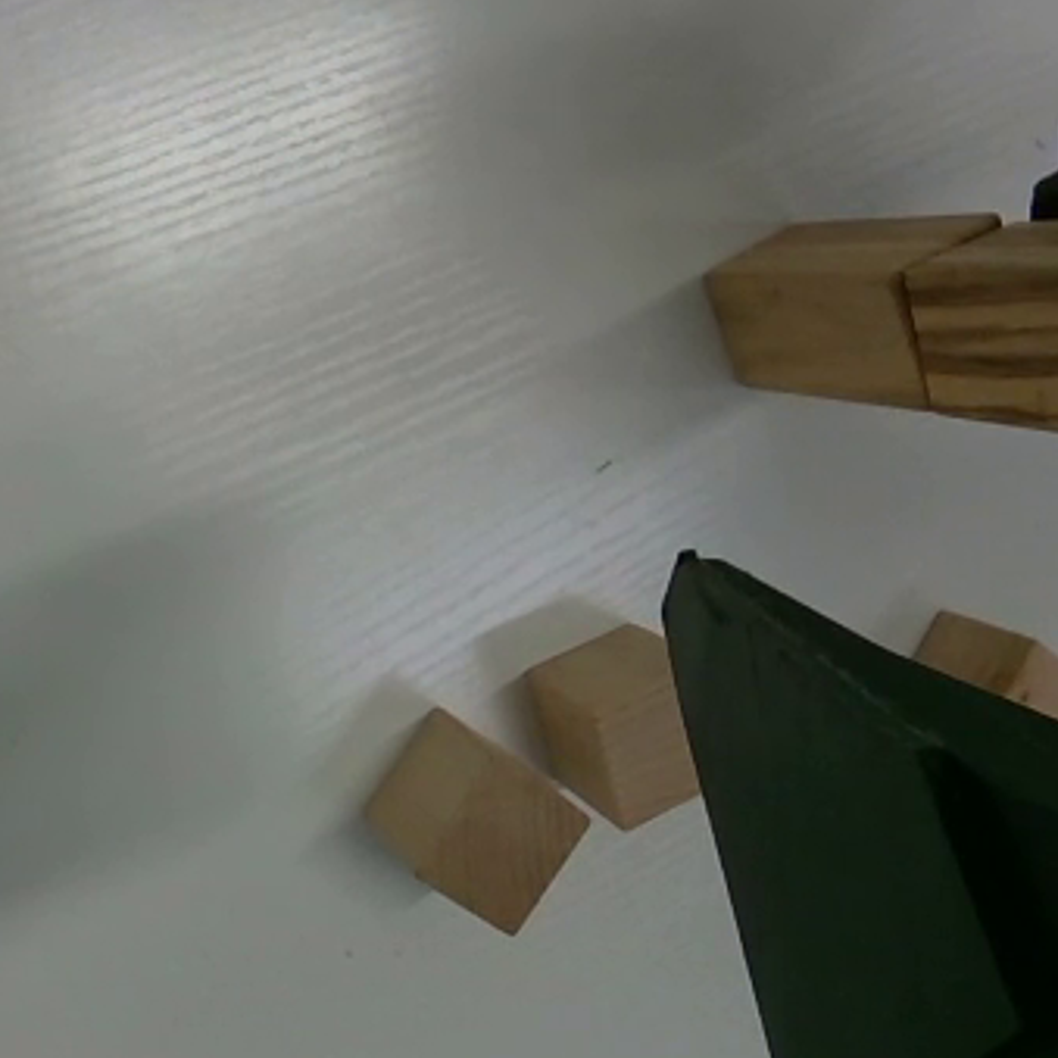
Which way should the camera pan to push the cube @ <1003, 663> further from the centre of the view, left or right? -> left
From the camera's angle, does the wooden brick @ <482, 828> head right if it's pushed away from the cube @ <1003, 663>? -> no
